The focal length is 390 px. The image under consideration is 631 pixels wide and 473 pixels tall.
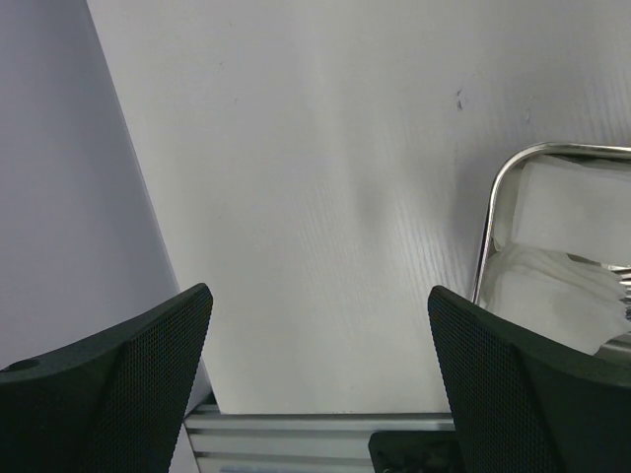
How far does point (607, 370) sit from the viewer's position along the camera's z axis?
0.225 feet

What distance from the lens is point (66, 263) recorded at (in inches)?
13.25

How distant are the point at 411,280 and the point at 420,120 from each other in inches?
4.69

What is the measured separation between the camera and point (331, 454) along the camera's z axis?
366 millimetres

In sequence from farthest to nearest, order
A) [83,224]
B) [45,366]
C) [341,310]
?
[83,224] → [341,310] → [45,366]

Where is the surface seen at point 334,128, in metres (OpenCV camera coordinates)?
(0.010, -0.084, 0.291)

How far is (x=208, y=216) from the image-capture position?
35.1 centimetres

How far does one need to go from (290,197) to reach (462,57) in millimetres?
161

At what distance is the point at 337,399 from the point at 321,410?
2.2 cm

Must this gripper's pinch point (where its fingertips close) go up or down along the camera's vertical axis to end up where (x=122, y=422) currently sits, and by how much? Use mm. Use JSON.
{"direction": "down", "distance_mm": 20}

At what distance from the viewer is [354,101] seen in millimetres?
281

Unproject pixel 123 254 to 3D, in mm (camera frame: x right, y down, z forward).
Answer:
(-202, 16, 390)

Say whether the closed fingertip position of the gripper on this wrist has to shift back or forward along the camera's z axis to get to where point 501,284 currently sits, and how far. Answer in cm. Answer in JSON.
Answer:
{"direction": "forward", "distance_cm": 9.2}

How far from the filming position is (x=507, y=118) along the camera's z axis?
25.0cm

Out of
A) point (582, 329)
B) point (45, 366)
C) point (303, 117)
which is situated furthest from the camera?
point (303, 117)

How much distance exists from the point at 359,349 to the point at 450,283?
0.10m

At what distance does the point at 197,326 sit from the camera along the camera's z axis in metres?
0.13

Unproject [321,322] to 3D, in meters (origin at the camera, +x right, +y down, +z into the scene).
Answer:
(0.000, 0.073, 0.337)

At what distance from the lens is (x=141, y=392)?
9.2 cm

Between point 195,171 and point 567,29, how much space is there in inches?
11.52

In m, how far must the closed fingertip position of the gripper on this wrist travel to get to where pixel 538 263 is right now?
0.16

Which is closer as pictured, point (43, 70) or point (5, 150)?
point (5, 150)

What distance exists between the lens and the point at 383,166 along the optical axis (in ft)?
0.94

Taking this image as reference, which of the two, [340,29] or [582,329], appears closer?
[582,329]

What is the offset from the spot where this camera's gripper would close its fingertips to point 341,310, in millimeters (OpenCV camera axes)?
(18, 40, 178)

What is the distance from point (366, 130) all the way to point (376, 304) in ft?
0.45

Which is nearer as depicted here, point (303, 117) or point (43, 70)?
point (303, 117)
